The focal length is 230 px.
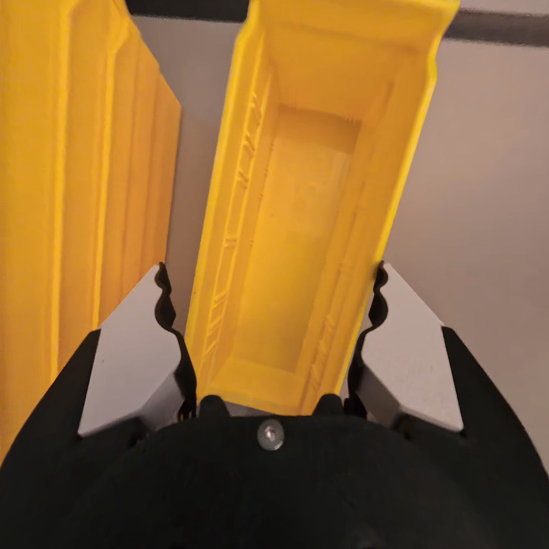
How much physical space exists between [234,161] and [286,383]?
20.4cm

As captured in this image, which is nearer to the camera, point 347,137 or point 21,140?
point 21,140

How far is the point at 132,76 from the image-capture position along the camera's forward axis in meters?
0.147

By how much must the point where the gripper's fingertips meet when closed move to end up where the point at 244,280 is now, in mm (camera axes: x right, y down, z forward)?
(-29, 20, 84)

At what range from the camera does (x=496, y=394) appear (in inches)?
2.42

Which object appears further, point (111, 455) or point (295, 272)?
point (295, 272)

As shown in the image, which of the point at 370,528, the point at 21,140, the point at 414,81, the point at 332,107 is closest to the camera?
the point at 370,528

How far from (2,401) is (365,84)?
0.922 feet

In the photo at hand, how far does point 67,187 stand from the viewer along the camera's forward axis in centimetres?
11.5

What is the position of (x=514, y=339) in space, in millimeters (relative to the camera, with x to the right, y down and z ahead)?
(247, 67, 237)

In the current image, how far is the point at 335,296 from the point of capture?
180 millimetres

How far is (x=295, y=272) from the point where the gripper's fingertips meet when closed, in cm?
8.6

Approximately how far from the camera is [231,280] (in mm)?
197

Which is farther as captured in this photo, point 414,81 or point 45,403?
point 414,81

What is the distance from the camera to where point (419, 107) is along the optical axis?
0.120 metres

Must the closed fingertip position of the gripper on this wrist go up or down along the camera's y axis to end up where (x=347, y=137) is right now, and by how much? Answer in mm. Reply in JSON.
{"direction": "up", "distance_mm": 112}

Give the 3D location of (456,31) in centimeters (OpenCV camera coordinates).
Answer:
(15.7, -20.9, 19.9)

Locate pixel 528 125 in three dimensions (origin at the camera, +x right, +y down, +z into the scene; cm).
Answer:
(22.7, -13.3, 20.6)

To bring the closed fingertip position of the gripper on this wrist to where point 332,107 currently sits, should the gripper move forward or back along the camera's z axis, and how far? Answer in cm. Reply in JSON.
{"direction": "forward", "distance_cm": 4.8}

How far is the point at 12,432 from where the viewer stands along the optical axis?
4.47 inches

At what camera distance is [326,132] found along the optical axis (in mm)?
212

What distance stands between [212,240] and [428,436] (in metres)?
0.129

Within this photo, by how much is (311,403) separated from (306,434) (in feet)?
0.502

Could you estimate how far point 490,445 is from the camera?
0.052 meters

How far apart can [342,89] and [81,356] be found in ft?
0.750

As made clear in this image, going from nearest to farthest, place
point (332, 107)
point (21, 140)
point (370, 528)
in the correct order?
point (370, 528) < point (21, 140) < point (332, 107)

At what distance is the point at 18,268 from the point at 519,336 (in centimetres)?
39.4
